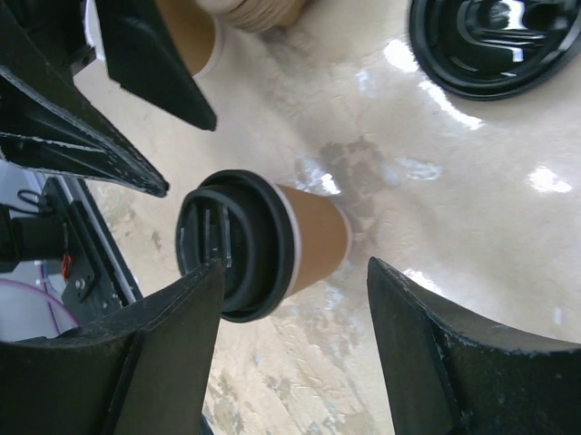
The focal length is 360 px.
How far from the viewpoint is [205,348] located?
0.120 meters

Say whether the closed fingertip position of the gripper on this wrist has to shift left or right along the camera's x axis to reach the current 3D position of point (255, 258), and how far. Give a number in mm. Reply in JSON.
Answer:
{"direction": "left", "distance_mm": 20}

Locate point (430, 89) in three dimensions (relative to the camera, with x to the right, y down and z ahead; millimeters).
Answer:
(88, -88, 234)

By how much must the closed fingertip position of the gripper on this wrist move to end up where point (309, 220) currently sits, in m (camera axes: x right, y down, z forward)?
(0.008, -0.019, 0.056)

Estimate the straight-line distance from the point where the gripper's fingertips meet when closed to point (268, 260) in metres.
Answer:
0.035

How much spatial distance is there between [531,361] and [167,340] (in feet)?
0.243

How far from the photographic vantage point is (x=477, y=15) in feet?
0.638

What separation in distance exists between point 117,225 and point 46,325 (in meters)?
0.269

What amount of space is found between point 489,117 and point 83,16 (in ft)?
0.787

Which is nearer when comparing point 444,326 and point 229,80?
point 444,326

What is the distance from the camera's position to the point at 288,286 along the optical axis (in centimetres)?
18.6

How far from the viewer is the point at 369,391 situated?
0.870 feet

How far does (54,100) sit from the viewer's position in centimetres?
14.8

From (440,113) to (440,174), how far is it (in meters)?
0.039

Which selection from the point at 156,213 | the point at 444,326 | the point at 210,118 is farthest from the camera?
the point at 156,213

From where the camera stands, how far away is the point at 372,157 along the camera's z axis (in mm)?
259

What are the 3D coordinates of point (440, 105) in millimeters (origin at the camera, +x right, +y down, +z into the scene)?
(93, -76, 231)

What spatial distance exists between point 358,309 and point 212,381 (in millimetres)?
191

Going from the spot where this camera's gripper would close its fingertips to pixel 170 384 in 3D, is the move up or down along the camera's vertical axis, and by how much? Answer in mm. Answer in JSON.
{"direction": "down", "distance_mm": 22}

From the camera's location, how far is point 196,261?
0.208 meters

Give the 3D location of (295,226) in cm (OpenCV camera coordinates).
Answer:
(-0.1, 0.2, 18.8)

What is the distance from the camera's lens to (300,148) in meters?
0.294

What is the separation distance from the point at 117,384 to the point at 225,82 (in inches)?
12.83

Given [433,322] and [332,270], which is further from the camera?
[332,270]

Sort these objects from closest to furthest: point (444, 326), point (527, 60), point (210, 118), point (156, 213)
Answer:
point (444, 326), point (527, 60), point (210, 118), point (156, 213)

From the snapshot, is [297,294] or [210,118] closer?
[210,118]

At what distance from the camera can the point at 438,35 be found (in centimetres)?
20.0
